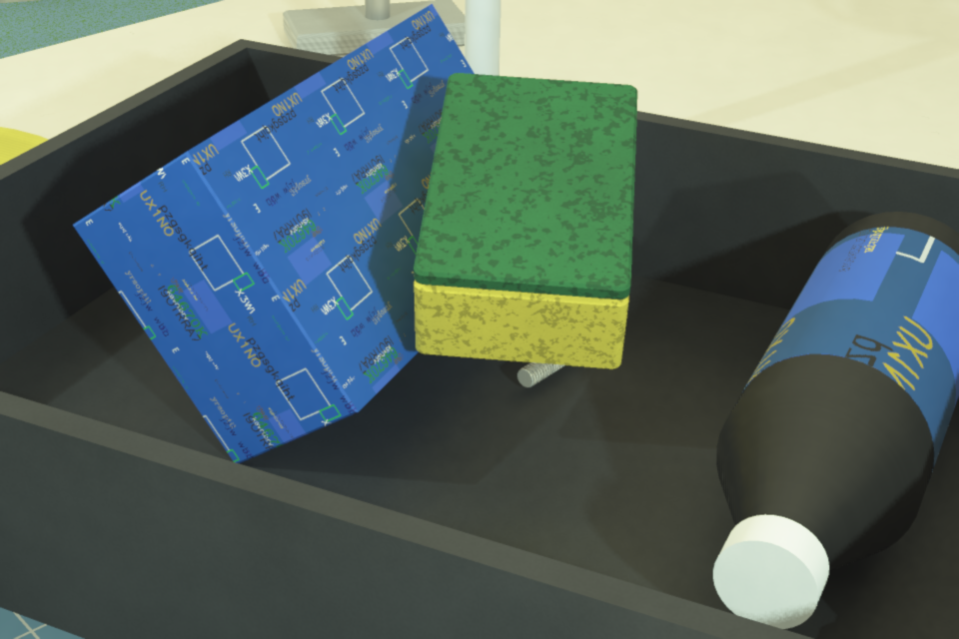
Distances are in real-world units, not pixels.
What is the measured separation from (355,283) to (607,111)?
4.38 inches

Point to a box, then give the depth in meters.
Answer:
(290, 243), 0.484 meters

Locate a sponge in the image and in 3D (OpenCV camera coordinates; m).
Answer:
(528, 222), at (0.016, -0.032, 0.488)

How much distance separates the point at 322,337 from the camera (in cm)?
48.0

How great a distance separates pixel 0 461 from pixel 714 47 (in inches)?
24.09

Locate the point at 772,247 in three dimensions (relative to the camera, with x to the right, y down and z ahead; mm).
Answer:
(121, -30, 612)

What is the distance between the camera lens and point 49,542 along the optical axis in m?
0.43

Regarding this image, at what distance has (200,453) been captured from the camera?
397 millimetres

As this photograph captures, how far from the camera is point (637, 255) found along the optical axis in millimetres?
641

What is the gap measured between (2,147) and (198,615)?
1.241ft

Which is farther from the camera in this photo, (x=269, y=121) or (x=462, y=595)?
(x=269, y=121)

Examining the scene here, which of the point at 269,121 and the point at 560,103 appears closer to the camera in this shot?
the point at 269,121

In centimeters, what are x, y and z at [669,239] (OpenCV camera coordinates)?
(8.1, -3.4, 63.1)

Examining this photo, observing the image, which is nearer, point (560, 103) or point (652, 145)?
point (560, 103)

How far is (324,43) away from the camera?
88.8 centimetres

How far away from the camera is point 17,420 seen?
16.16 inches

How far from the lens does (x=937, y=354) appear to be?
0.48 m

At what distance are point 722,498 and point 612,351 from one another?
0.216 ft

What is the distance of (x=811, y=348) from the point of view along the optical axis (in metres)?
0.47
